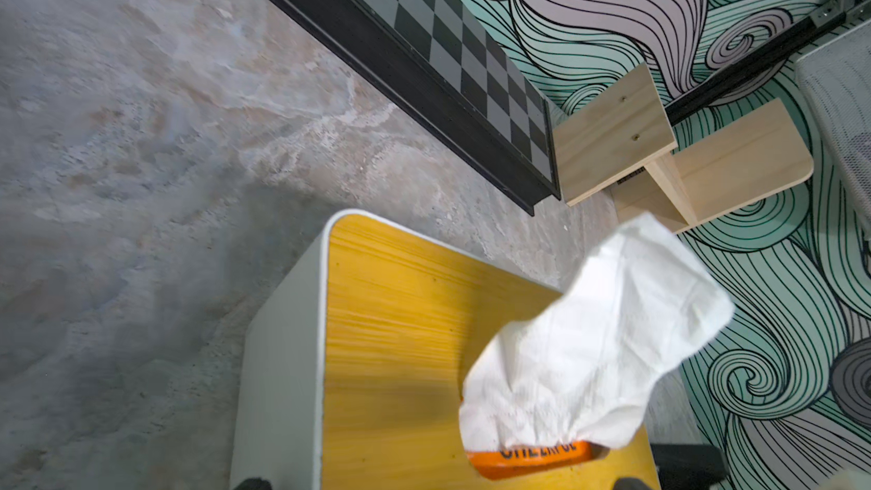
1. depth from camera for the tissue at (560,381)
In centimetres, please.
12.2
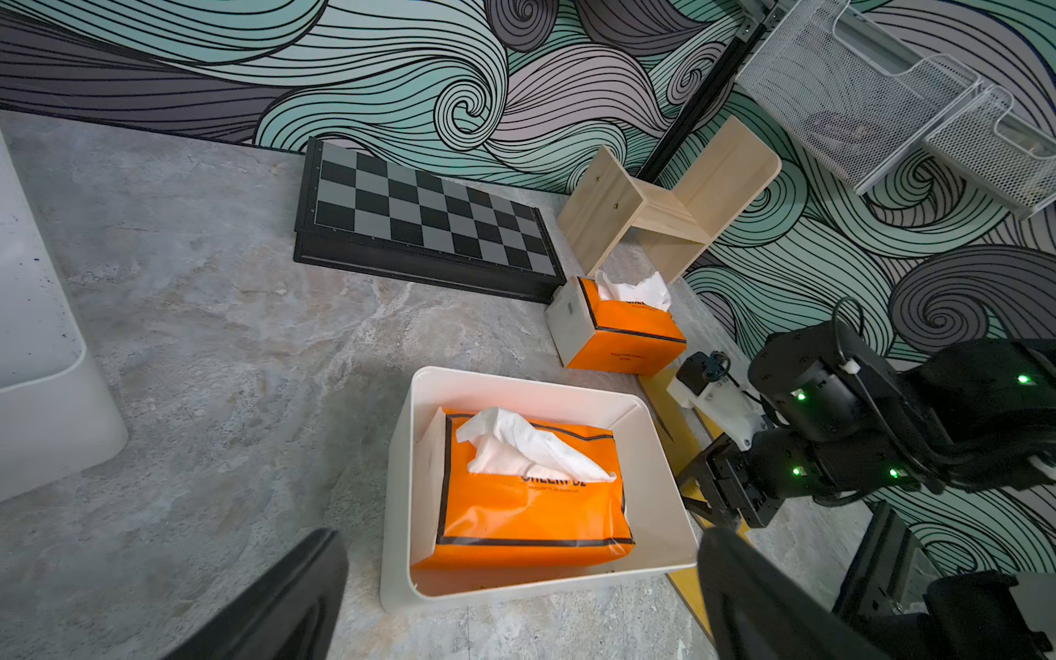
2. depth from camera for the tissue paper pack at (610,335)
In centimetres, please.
42.3
